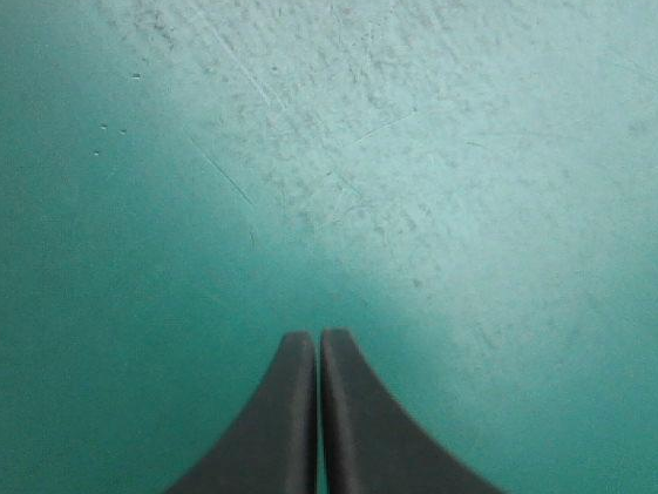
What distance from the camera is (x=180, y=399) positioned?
276 mm

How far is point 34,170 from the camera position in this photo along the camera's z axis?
0.284 m

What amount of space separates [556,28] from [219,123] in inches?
6.53

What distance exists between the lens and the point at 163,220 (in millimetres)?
280

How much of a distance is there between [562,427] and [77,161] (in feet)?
0.849

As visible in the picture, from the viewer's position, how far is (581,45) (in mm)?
274

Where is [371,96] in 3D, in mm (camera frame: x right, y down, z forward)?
(20, -73, 278)

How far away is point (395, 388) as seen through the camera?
0.889 ft

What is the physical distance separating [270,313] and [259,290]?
1.2 centimetres

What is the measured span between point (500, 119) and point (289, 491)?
0.241 meters

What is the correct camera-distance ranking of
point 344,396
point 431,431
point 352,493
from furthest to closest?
1. point 431,431
2. point 344,396
3. point 352,493

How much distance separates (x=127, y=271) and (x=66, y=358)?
0.050 metres

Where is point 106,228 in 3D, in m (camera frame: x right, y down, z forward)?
(-0.109, -0.009, 0.281)

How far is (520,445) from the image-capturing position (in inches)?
10.51

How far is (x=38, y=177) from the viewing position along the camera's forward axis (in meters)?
0.284

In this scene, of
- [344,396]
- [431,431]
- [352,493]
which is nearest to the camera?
[352,493]

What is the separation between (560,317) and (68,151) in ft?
0.809

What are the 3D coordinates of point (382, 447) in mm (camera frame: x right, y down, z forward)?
(7, 26, 76)

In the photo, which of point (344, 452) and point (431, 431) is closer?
point (344, 452)

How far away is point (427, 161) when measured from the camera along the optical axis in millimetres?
275

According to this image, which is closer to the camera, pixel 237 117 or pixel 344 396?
pixel 344 396

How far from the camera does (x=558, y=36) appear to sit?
0.274 metres

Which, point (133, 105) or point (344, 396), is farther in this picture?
point (133, 105)
